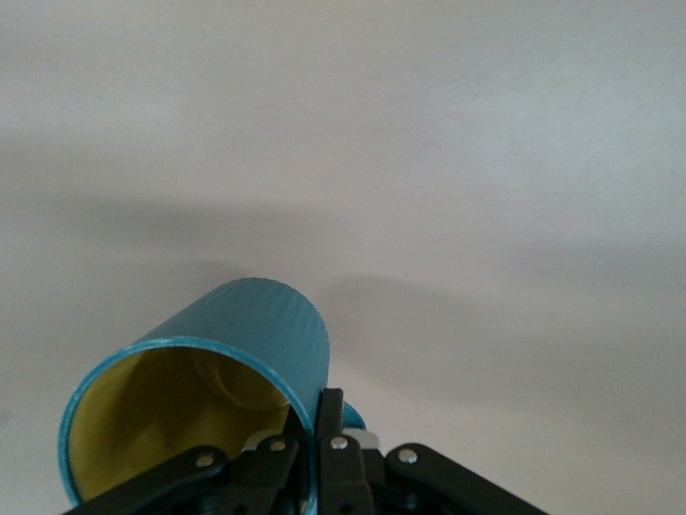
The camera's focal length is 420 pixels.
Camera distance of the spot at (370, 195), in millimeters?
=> Somewhere near 291 mm.
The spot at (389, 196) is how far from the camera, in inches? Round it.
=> Approximately 11 in.
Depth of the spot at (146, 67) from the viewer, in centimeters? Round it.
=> Approximately 28 cm.
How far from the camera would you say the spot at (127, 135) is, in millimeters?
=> I'd estimate 289 mm.
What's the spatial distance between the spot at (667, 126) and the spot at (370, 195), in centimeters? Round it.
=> 20 cm
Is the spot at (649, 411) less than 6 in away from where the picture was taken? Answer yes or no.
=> no
